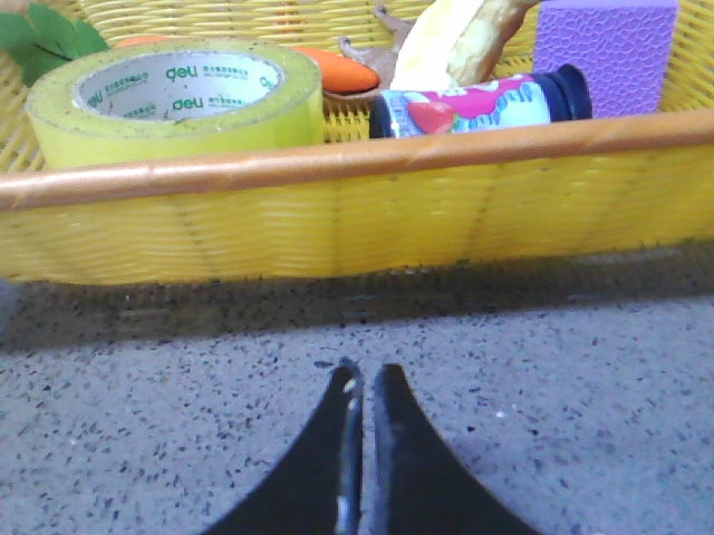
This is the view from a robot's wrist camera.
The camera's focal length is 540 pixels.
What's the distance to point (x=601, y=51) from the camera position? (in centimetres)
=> Roughly 26 centimetres
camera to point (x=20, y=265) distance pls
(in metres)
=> Roughly 0.17 metres
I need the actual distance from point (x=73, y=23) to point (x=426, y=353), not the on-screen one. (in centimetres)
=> Roughly 26 centimetres
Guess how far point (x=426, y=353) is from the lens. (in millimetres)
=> Roughly 180 millimetres
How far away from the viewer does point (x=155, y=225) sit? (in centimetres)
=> Roughly 15 centimetres
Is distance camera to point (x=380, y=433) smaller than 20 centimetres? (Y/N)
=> Y
